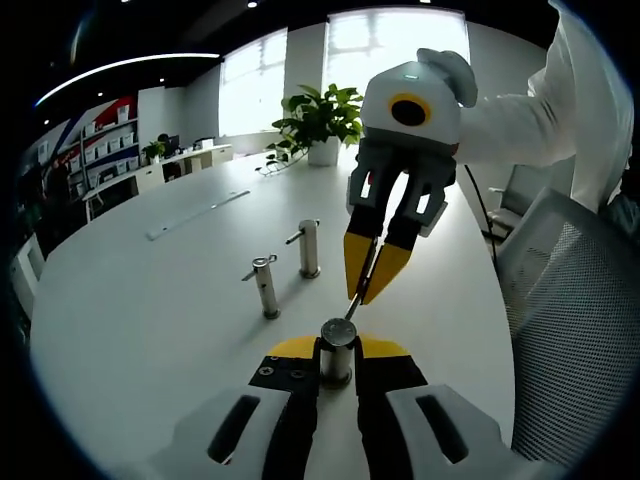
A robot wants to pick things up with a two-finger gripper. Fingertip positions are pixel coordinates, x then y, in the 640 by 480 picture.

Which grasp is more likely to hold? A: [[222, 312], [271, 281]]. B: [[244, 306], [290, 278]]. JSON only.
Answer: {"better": "B", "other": "finger_hits_object"}

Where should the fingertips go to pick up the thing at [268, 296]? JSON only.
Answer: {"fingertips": [[250, 285], [283, 292]]}

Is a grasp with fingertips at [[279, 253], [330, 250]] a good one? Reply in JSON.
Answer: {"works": true}

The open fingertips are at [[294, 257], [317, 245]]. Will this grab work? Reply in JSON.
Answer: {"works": false, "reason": "finger_hits_object"}

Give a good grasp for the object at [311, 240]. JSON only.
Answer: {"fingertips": [[283, 245], [333, 255]]}

